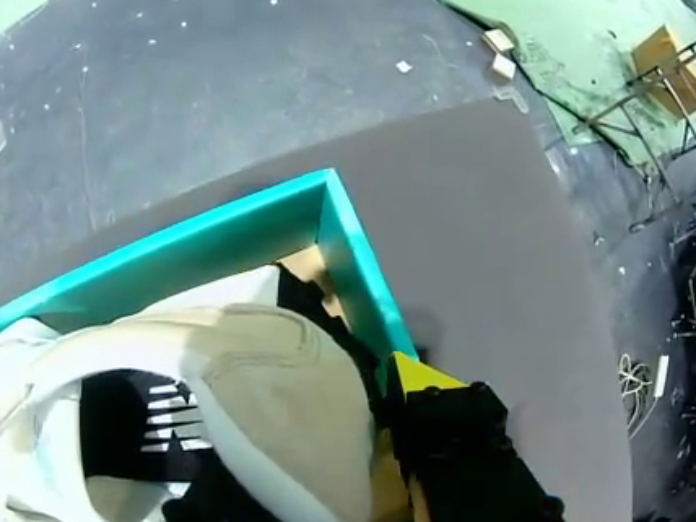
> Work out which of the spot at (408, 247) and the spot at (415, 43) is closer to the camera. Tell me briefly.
The nearer one is the spot at (408, 247).
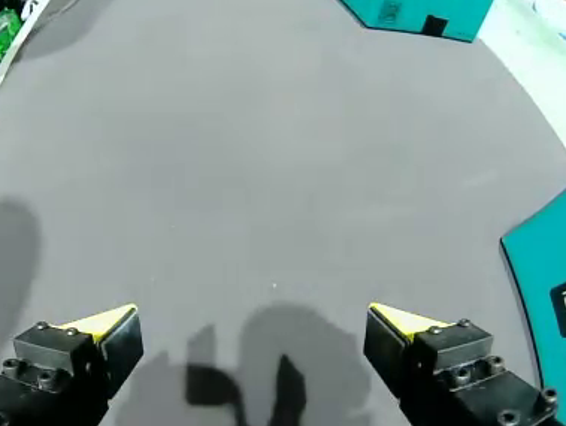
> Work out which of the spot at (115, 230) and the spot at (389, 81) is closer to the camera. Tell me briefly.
The nearer one is the spot at (115, 230).
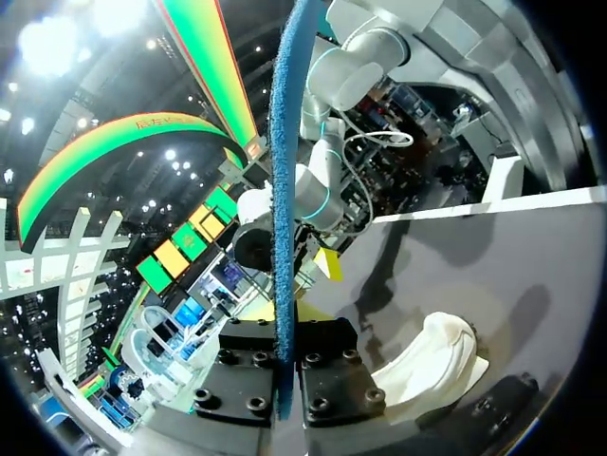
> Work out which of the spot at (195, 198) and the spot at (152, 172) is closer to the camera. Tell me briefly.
The nearer one is the spot at (152, 172).
